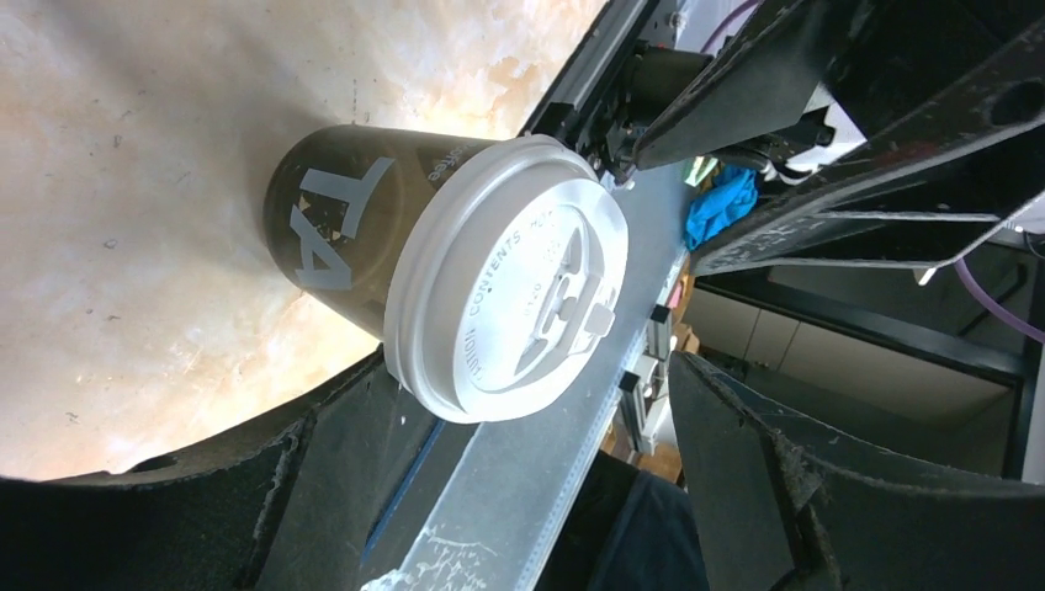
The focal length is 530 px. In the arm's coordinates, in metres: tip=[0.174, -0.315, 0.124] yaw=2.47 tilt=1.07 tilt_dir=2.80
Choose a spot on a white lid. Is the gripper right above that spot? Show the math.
White lid: pixel (509, 267)
Where the gripper would land: (507, 355)
Error right in the picture ≈ 0.001 m
Error up in the picture ≈ 0.029 m
Picture right, in the arm's axes = (cos(yaw), sin(yaw)) = (cos(2.47), sin(2.47)) = (-0.783, 0.622)
Picture up, in the arm's axes = (-sin(yaw), cos(yaw)) = (-0.622, -0.783)
Move = error right × picture right + error up × picture up = 0.001 × (-0.783, 0.622) + 0.029 × (-0.622, -0.783) = (-0.019, -0.022) m
Goal = tip + move = (0.174, -0.315) + (-0.019, -0.022) = (0.155, -0.337) m
Distance to move = √((-0.019)² + (-0.022)²) = 0.029 m
Lined up (within 0.02 m)? 0.029 ≥ 0.02, so no
